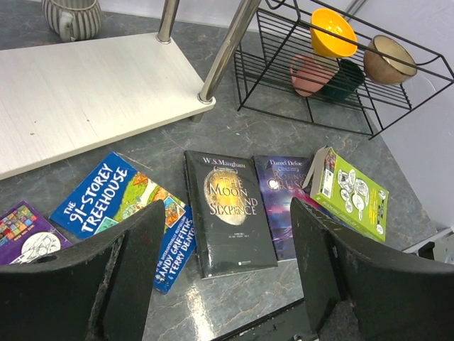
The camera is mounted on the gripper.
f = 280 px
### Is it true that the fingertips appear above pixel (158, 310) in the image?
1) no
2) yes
2)

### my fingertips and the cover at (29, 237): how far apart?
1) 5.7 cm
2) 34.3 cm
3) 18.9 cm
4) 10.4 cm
2)

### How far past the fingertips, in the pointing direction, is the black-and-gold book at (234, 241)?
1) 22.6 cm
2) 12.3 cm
2)

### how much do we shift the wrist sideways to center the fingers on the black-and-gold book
right: 0.8 cm

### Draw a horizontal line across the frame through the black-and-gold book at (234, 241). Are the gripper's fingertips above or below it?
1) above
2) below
1)

